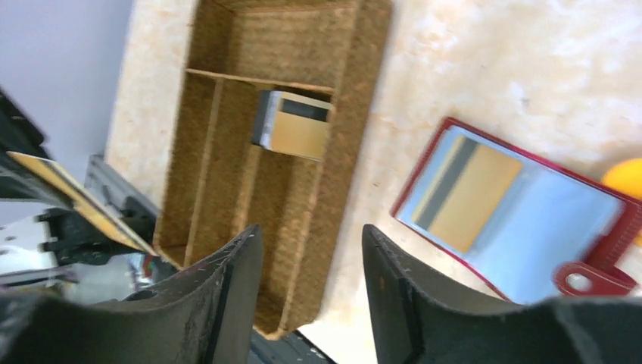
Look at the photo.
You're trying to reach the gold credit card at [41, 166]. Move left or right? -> Left, judging by the image.
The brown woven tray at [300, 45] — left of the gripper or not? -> Yes.
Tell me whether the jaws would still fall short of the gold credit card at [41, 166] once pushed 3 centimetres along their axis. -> Yes.
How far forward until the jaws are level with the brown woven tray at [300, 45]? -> About 0.296 metres.
